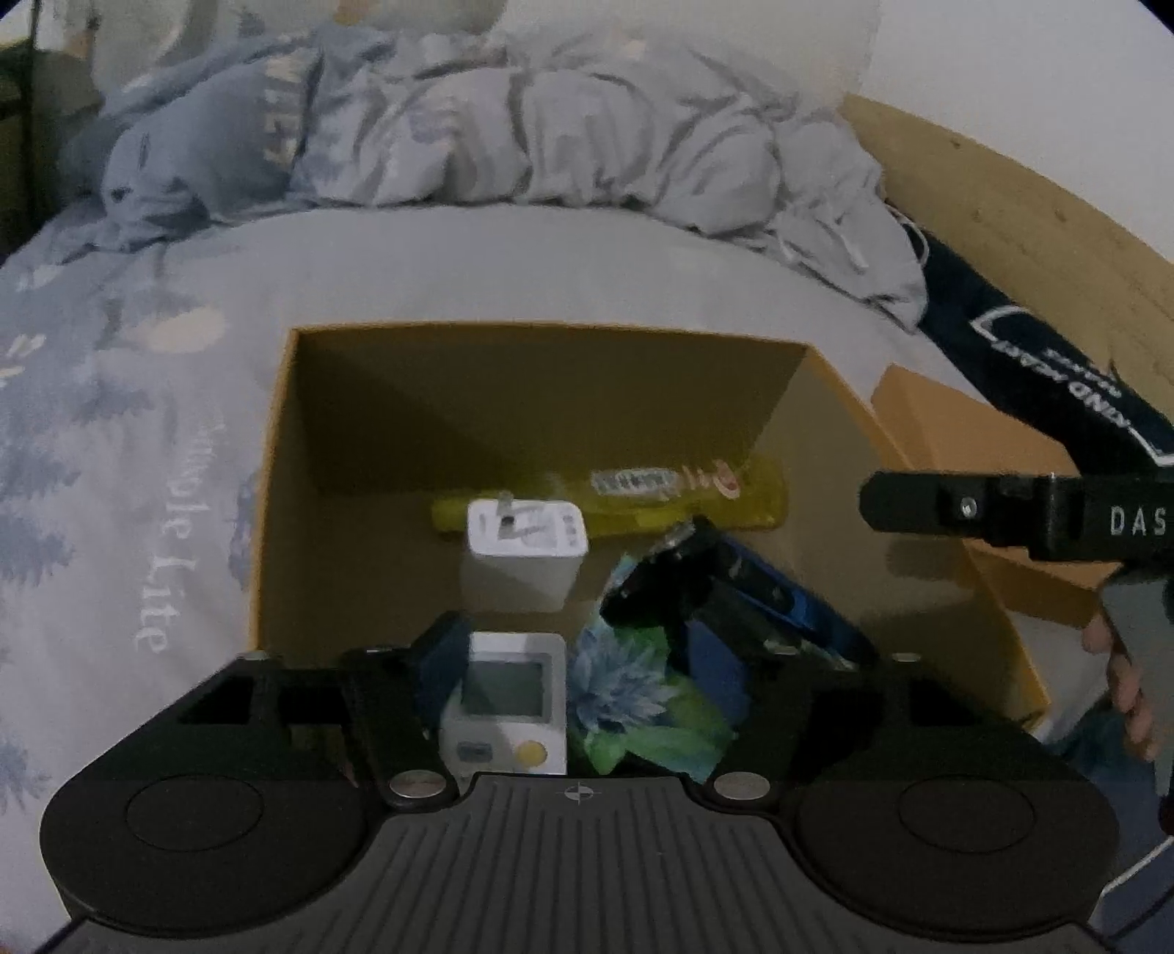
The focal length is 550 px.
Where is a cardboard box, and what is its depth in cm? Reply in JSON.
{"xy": [385, 415], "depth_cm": 26.1}
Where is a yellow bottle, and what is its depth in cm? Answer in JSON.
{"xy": [625, 501], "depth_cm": 30.5}
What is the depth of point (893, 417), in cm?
48.0
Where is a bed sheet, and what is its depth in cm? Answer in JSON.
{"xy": [144, 359], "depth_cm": 35.4}
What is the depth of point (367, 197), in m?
0.647
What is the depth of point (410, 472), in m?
0.295
